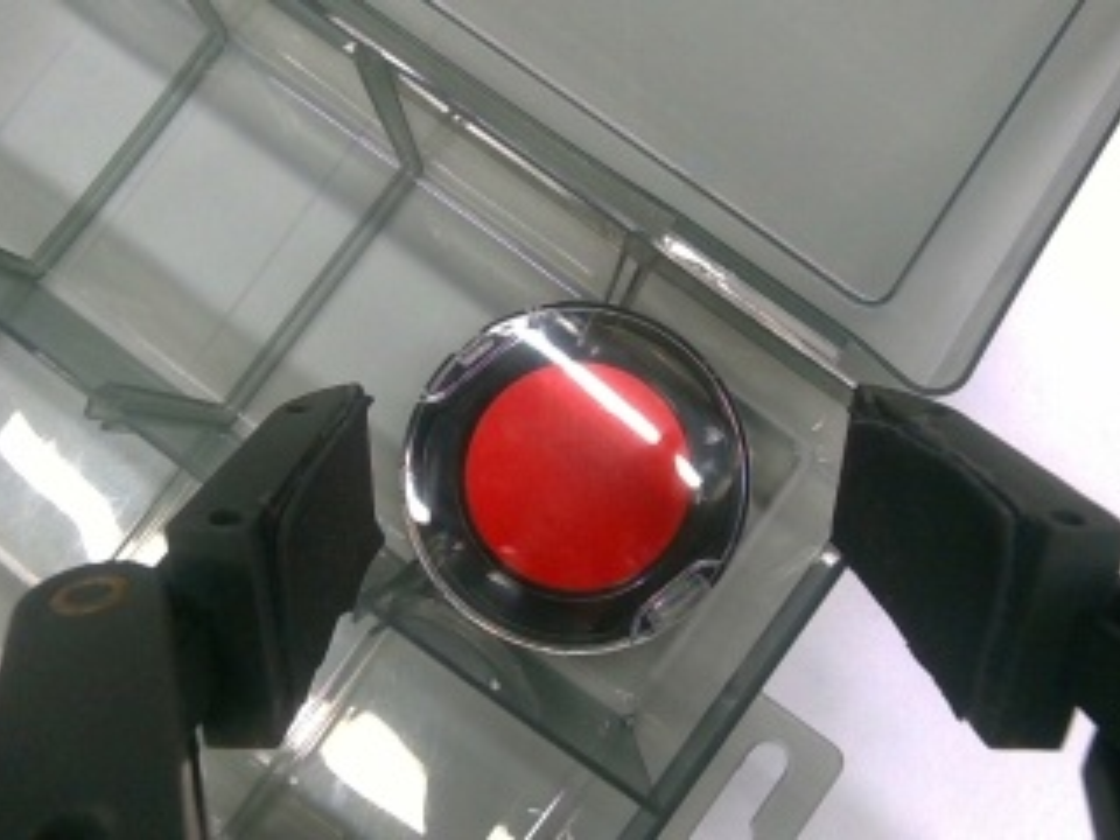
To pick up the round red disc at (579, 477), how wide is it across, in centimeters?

about 4 cm

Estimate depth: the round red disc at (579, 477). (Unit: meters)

about 0.13 m

